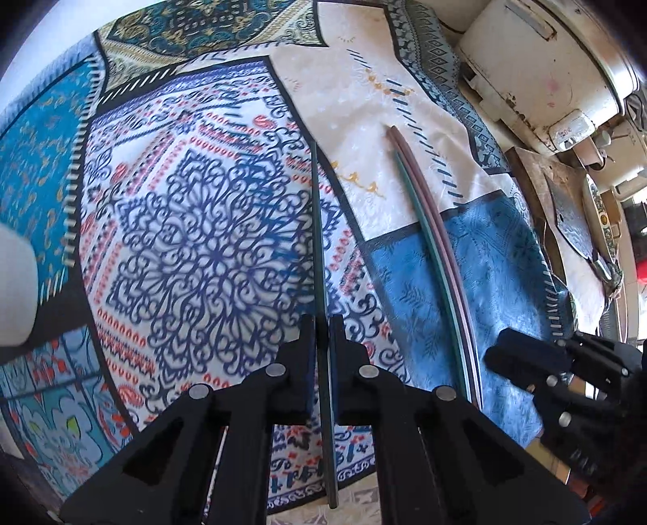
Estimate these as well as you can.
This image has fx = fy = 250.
Tell me the distance from the viewpoint to the point at (361,176). Report lengths in meters.
Answer:
0.155
Tell me the distance from the viewpoint to the point at (439,269). Report lengths in meters.
Answer:
0.154
Tell me the distance from the viewpoint to the point at (510,304). Report lengths in meters.
Answer:
0.171
